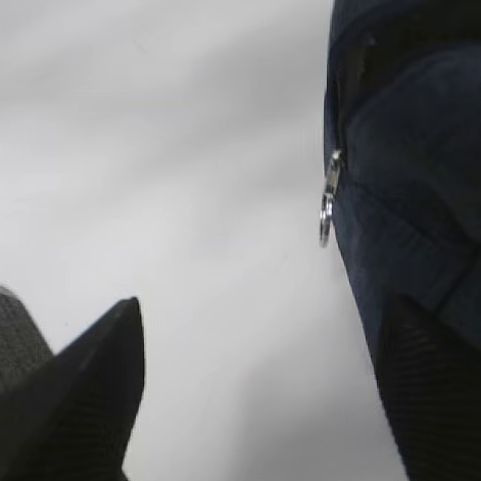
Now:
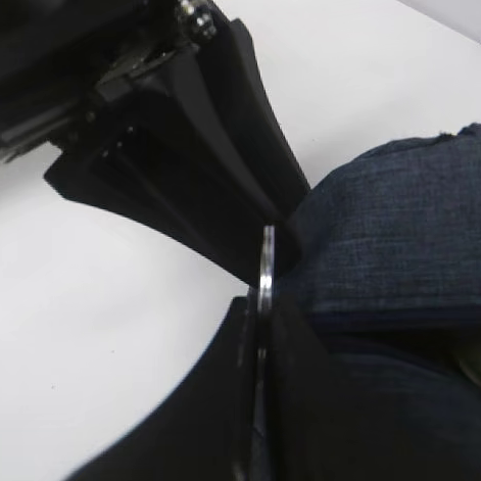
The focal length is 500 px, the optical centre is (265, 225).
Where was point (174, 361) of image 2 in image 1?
[219, 185]
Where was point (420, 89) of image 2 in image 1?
out of view
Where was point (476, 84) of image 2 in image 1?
out of view
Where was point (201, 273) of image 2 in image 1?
[245, 105]
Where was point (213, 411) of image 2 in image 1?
on the gripper
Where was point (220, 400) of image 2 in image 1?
on the gripper
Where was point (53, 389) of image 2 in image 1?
[97, 213]
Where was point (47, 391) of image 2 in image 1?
[91, 215]
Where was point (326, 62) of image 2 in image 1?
out of view
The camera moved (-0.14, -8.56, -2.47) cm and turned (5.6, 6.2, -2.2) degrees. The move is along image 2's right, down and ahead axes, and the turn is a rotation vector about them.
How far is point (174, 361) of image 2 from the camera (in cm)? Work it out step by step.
Same point in image 1: (219, 185)
Lens distortion: small
Without the rotation = (219, 185) rotated by (-5.6, -6.2, 2.2) degrees = (165, 231)
Disparity in y = 231 − 361 = -130 px
Pixels from centre = 231 − 225 = 6 px
Depth = (focal length × move down − pixels from centre × move ahead) ÷ disparity = (500 × (-8.56) − 6 × (-2.47)) ÷ (-130) = (-4280 − (-14.82)) ÷ (-130) = -4265.18 ÷ (-130) = 32.8 cm
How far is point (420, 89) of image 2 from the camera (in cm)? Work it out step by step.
Same point in image 1: out of view, so can't triangulate
Estimated depth ≈ 52.2 cm
